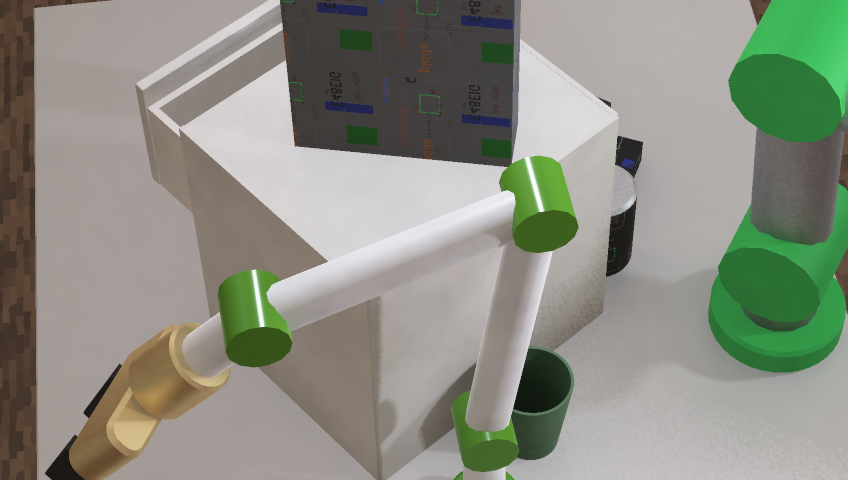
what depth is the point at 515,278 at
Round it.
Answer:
about 1.7 meters
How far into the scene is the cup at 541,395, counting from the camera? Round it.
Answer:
about 2.1 meters
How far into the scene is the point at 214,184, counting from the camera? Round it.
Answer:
about 2.0 meters
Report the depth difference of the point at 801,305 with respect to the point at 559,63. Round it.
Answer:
about -0.4 meters
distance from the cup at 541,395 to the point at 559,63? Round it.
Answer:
about 0.5 meters
